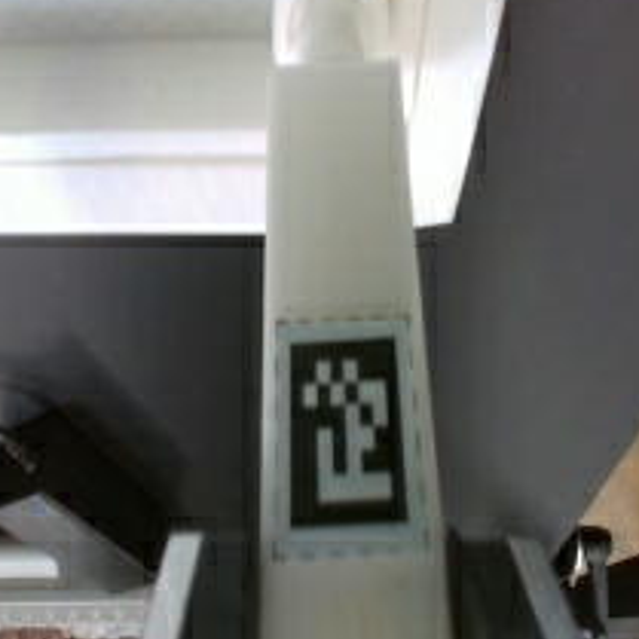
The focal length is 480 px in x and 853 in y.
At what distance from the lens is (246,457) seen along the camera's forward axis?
0.35 m

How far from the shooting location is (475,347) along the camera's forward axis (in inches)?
11.11

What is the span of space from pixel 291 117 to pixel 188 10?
0.09 meters

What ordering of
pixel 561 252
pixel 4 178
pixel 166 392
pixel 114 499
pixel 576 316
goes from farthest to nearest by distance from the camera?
1. pixel 114 499
2. pixel 166 392
3. pixel 576 316
4. pixel 561 252
5. pixel 4 178

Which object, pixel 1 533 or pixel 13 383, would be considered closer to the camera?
pixel 13 383

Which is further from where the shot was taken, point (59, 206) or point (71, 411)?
point (71, 411)

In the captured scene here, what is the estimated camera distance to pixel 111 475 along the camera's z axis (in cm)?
34.5

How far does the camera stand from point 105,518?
338mm

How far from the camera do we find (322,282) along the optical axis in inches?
3.21

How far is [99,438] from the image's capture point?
330 mm

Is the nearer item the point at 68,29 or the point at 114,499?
the point at 68,29

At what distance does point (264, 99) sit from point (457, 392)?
19.5 cm

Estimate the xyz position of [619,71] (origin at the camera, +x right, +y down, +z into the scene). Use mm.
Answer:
(116, -54, 187)

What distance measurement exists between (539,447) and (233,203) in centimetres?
27.1

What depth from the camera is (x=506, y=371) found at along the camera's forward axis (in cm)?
29.6

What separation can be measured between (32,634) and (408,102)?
1.502ft

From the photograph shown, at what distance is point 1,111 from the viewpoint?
15.9cm

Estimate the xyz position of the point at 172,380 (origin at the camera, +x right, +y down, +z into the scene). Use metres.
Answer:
(-0.090, 0.021, 0.295)

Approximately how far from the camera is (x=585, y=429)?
33.6 centimetres

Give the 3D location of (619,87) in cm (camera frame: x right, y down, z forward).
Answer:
(11.8, -5.2, 19.1)

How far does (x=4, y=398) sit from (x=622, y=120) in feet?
1.13

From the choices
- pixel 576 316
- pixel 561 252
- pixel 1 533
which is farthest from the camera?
pixel 1 533
